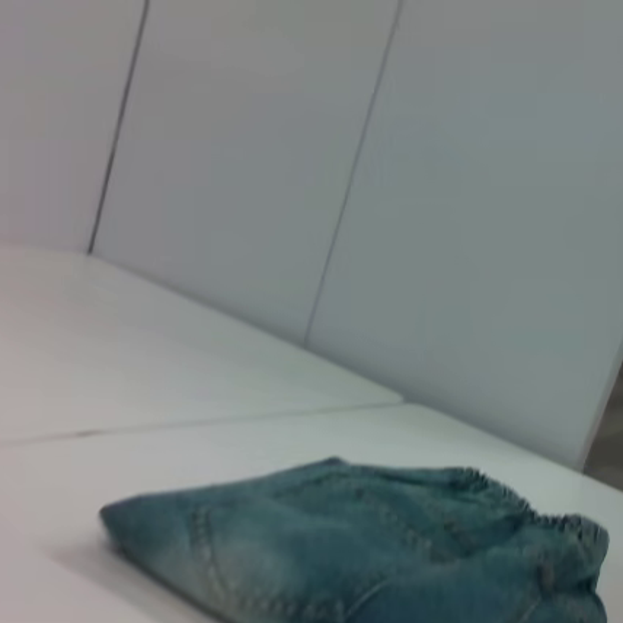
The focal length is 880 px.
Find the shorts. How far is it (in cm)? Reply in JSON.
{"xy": [370, 575], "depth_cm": 43.7}
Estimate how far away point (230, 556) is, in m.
0.447
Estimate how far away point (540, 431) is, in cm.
100.2
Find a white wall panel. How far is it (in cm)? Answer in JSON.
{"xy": [514, 191], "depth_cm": 101.5}
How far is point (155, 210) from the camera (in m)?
1.282
